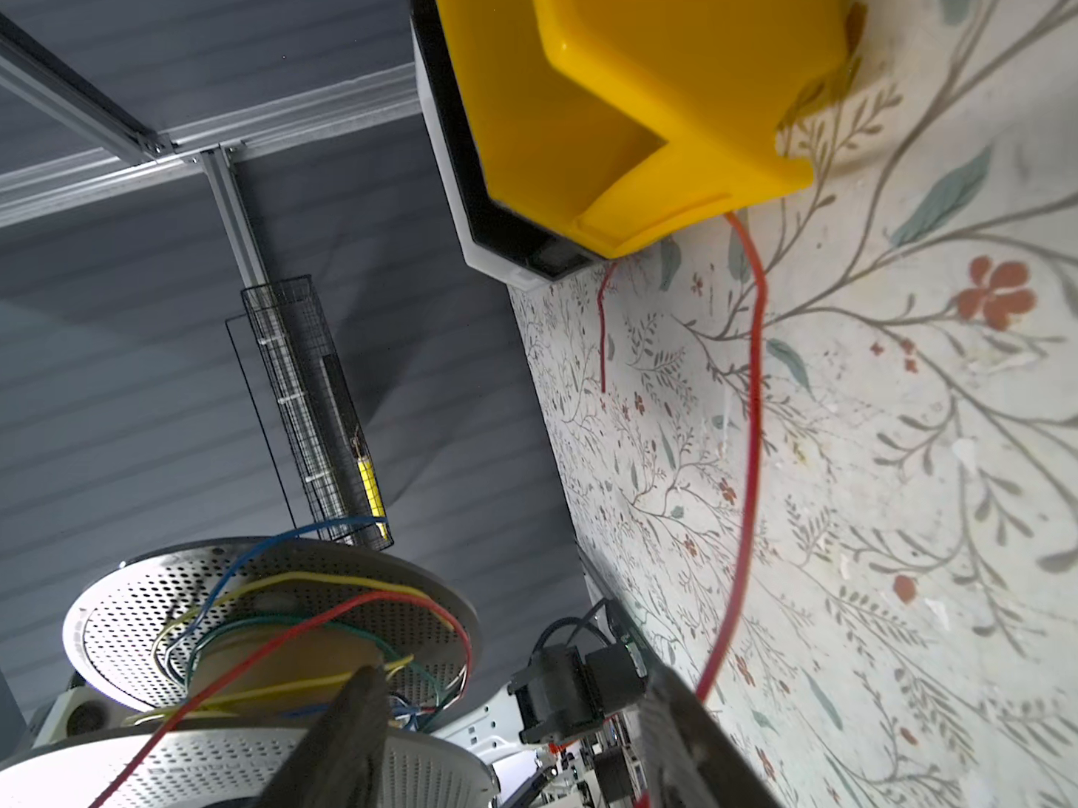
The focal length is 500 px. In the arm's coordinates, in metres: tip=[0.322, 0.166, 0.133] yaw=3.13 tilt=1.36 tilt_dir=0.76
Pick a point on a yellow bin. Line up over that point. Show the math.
Yellow bin: pixel (638, 94)
Going straight down, the gripper lands at: (1060, 495)
Error right in the image ≈ -0.100 m
Error up in the image ≈ 0.028 m
Image right, in the arm's axes = (cos(yaw), sin(yaw)) = (cos(3.13), sin(3.13)) = (-1.000, 0.012)
Image up, in the arm's axes = (-sin(yaw), cos(yaw)) = (-0.012, -1.000)
Move = error right × image right + error up × image up = -0.100 × (-1.000, 0.012) + 0.028 × (-0.012, -1.000) = (0.100, -0.029) m
Target = tip + move = (0.322, 0.166) + (0.100, -0.029) = (0.422, 0.137) m
Distance to move = √(0.100² + (-0.029)²) = 0.104 m
Lined up to begin with (within 0.02 m)? 0.104 ≥ 0.02, so no
